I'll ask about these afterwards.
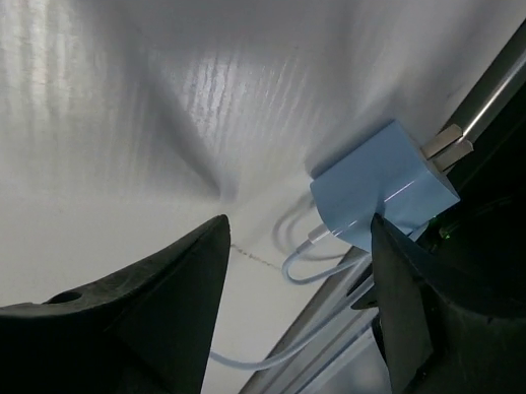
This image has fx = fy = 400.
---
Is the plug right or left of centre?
Right
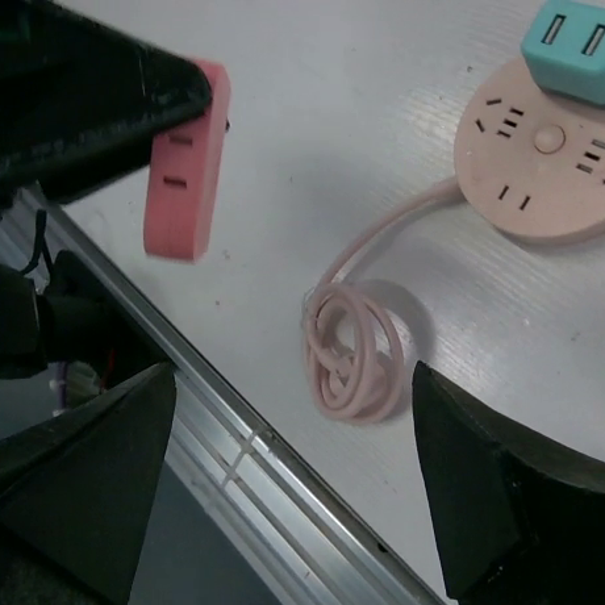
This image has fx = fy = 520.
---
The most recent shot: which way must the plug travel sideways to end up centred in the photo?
Left
